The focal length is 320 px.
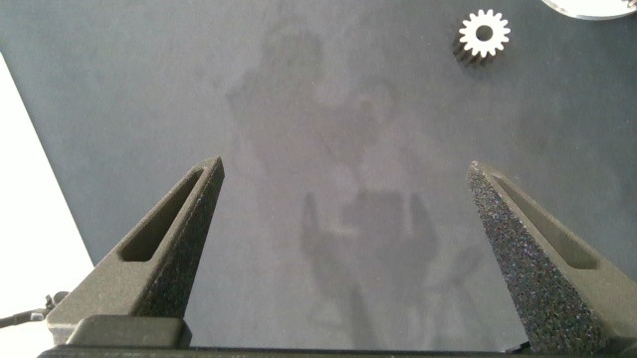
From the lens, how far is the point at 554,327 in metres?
0.078

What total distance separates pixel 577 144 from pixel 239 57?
0.341m

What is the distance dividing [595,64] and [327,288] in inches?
12.96

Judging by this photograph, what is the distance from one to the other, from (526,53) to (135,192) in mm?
422

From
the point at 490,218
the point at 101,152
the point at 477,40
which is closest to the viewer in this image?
the point at 490,218

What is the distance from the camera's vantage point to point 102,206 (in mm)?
359

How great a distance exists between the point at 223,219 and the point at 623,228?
1.248 ft

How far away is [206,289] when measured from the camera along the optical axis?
0.344 meters

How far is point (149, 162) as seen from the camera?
13.83 inches

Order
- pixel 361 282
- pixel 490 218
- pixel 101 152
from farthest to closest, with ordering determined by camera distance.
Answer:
pixel 101 152 > pixel 361 282 > pixel 490 218

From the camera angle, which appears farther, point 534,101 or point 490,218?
point 534,101

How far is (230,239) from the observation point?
0.341m

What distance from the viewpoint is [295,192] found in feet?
1.089

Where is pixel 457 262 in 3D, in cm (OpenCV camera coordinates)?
(13.4, 8.0, 31.0)

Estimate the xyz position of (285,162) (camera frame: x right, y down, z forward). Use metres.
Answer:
(-0.034, -0.016, 0.333)

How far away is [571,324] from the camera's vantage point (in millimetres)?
73

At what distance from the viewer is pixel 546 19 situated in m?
0.300

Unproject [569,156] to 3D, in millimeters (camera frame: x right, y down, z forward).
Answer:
(234, -20, 297)

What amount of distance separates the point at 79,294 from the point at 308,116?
279 mm

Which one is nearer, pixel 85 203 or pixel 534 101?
pixel 534 101

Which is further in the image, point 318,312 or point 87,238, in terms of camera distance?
point 87,238

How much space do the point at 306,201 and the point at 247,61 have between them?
0.160m

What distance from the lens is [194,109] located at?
1.133 ft
